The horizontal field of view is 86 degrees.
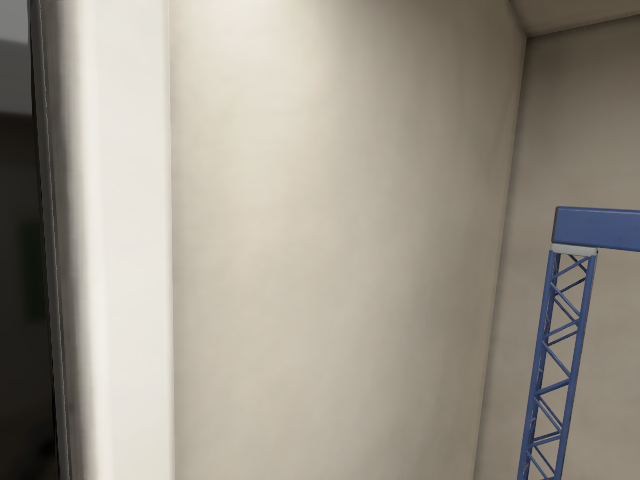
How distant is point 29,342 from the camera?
0.744 ft

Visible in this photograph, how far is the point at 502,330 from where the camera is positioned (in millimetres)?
1489

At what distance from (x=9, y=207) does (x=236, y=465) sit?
399mm

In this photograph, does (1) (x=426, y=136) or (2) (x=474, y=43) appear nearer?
(1) (x=426, y=136)

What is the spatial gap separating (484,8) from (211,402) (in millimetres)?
1141

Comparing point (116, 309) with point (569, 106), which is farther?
point (569, 106)

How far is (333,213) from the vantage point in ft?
1.758

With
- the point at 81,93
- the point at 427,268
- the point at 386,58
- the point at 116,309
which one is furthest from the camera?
the point at 427,268

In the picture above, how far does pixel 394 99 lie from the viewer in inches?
24.97

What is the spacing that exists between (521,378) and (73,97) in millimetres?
1735

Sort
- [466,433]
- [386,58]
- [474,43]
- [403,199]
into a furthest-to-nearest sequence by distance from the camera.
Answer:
[466,433]
[474,43]
[403,199]
[386,58]

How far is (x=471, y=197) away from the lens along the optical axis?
3.488 feet

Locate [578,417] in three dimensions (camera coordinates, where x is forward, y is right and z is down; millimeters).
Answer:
(1339, 1007, 692)

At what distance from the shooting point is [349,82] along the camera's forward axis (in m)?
0.525

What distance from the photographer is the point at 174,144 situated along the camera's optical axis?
33.0cm

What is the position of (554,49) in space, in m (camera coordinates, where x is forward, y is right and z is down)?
(1.298, 0.886, -0.719)

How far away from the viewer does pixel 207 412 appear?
39.9cm

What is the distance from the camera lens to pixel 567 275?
132.6cm

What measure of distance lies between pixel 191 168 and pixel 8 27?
16.3 centimetres

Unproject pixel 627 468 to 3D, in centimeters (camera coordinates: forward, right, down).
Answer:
(125.6, 112.4, 83.5)

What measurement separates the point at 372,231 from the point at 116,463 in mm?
487

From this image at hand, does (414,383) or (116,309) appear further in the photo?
(414,383)

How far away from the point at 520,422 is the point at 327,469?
49.53 inches
